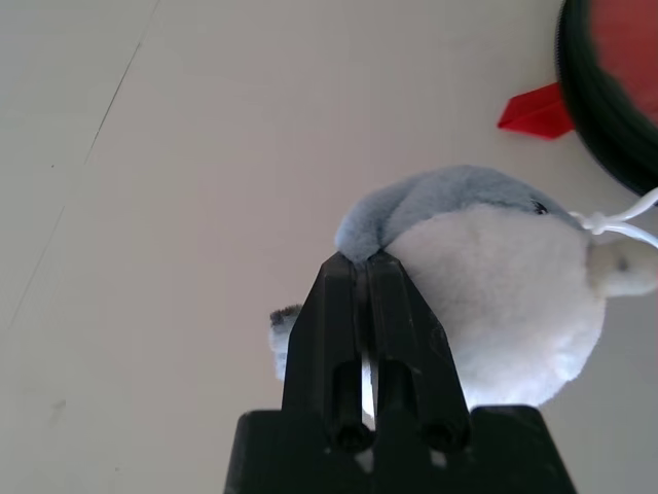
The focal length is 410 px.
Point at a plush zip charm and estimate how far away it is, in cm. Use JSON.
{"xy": [510, 272], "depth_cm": 10.9}
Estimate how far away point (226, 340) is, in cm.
24.5
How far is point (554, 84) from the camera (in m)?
0.198
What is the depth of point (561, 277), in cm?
10.9
